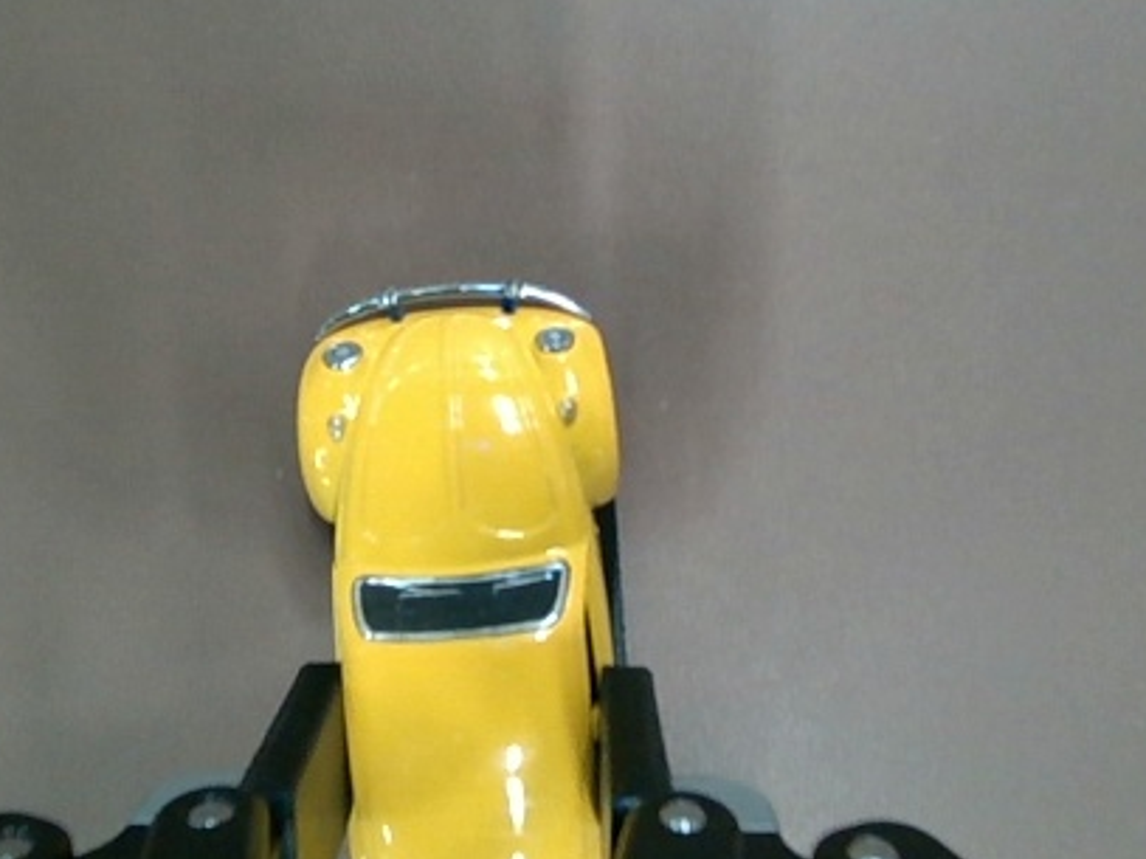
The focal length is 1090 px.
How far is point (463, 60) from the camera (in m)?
0.167
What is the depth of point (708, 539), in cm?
17.9
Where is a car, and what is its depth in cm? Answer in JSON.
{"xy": [454, 406], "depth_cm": 14.4}
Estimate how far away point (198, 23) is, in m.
0.166
